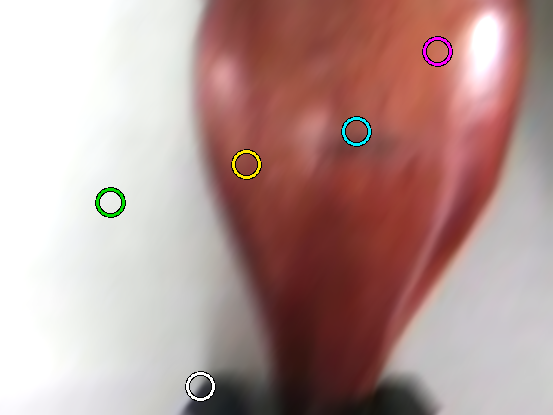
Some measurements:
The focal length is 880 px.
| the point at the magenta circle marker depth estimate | 0.090 metres |
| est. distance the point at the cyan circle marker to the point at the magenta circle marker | 0.012 metres |
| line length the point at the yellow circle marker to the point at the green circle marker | 0.021 metres |
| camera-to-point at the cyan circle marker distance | 0.092 metres |
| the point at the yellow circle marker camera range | 0.095 metres |
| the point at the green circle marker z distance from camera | 0.108 metres |
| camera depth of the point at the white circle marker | 0.113 metres |
